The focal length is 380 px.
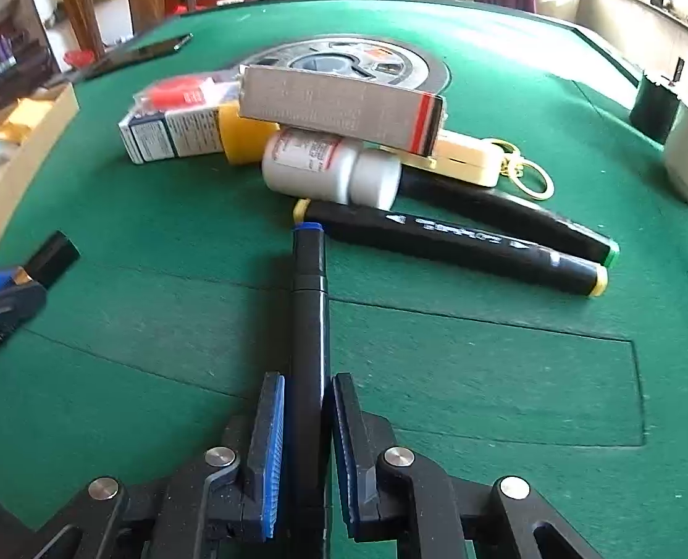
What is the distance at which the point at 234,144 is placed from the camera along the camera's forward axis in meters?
0.195

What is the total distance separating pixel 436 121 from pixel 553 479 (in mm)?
142

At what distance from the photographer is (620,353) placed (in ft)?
0.432

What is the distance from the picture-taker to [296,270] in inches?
5.71

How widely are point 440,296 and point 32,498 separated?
19.2 centimetres

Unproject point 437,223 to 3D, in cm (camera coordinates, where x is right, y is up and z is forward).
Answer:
(4.0, 2.4, 16.0)

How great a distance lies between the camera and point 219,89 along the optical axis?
0.667 feet

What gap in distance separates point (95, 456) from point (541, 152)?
0.295 metres

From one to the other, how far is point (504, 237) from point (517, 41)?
41.7 centimetres

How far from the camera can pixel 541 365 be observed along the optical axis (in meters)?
0.132

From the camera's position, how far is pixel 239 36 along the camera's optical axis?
428 mm

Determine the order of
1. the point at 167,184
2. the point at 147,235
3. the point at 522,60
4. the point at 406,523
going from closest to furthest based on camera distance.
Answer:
the point at 406,523 < the point at 147,235 < the point at 167,184 < the point at 522,60

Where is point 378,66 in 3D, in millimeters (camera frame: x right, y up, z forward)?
(36, 196, 313)

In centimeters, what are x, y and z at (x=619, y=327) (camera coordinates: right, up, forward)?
(12.7, -2.0, 13.9)

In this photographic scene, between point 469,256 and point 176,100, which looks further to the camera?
point 176,100

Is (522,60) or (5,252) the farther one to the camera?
(522,60)

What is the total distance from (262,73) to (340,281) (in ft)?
0.337

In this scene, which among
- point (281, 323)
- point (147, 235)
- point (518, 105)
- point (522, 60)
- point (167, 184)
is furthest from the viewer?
point (522, 60)

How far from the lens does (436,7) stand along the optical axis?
1.691ft

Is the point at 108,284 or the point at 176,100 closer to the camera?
the point at 108,284

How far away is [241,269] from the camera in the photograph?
166 mm

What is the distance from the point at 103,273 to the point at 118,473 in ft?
0.348

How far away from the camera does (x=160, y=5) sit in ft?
2.614
